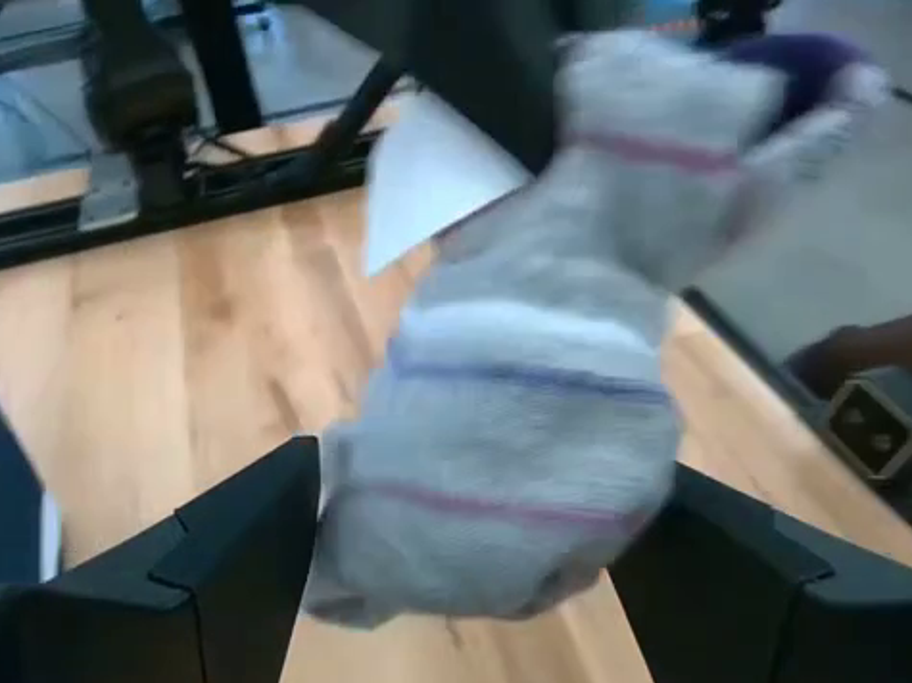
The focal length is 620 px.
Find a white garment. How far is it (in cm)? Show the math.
Location: (500, 463)
Edges: (411, 610), (729, 65)
Size in pixels = √((729 − 411)² + (610 − 65)²) = 631 px
Physical size ≈ 8.3 cm
Depth = focal length × physical size / size in pixels = 620 × 8.3 / 631 = 8.2 cm
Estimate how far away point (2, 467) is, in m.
0.299
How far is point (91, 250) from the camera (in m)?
0.587
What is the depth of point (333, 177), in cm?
63.0
